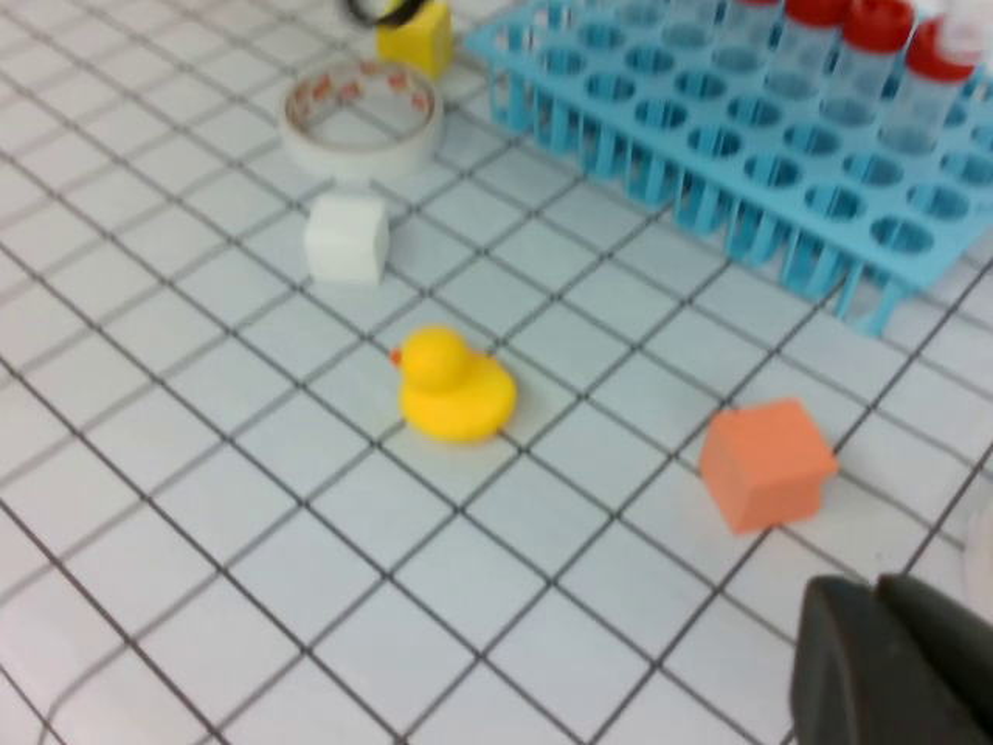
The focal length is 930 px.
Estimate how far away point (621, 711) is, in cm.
32.5
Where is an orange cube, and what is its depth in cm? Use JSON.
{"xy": [765, 463], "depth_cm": 34.8}
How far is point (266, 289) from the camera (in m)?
0.45
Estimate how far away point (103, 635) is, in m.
0.34
